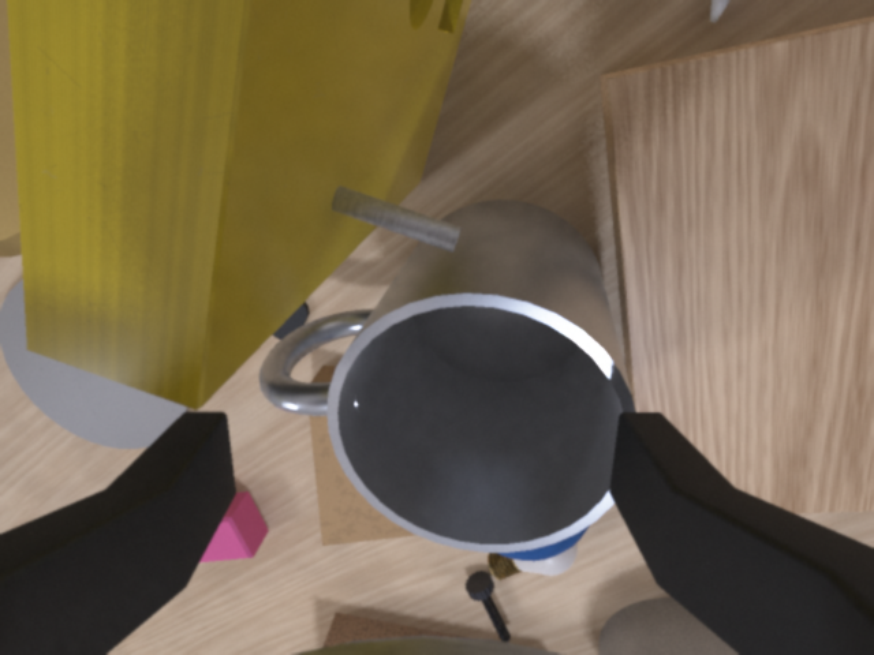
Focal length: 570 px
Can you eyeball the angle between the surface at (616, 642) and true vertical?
6 degrees
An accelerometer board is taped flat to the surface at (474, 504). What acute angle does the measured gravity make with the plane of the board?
0 degrees
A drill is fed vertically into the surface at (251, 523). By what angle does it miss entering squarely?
90 degrees
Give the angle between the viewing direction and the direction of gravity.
27 degrees
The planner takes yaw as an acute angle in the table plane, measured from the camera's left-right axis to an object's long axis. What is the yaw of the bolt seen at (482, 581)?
67 degrees
